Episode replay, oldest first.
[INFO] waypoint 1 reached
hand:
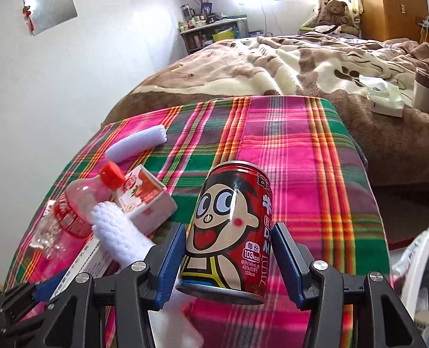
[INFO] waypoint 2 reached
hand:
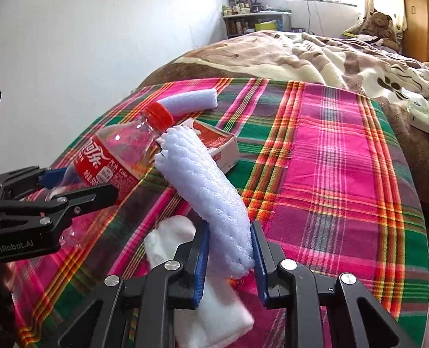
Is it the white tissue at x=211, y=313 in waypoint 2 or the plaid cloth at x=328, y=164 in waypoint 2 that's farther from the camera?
The plaid cloth
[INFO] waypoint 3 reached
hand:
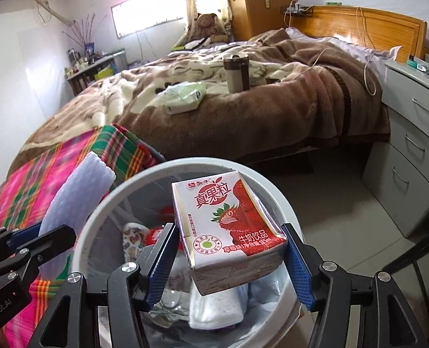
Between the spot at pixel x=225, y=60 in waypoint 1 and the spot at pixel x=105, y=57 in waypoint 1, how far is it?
1011 millimetres
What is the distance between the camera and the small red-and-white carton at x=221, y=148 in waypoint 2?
175 millimetres
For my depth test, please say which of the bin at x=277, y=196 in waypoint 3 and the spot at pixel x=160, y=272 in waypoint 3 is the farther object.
The bin at x=277, y=196 in waypoint 3
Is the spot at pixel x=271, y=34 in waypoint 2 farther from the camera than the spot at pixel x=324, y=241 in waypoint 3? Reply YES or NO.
YES
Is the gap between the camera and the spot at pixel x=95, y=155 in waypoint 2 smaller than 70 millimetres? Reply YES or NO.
NO
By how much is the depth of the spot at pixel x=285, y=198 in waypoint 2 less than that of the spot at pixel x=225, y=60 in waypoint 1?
667 millimetres
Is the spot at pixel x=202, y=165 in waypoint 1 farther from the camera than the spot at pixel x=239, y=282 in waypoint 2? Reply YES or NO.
YES
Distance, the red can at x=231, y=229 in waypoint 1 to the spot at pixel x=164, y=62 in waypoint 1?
2114 millimetres
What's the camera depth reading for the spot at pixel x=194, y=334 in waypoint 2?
87 millimetres
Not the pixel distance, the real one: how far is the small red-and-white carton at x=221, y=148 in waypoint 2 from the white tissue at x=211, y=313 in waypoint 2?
130 millimetres
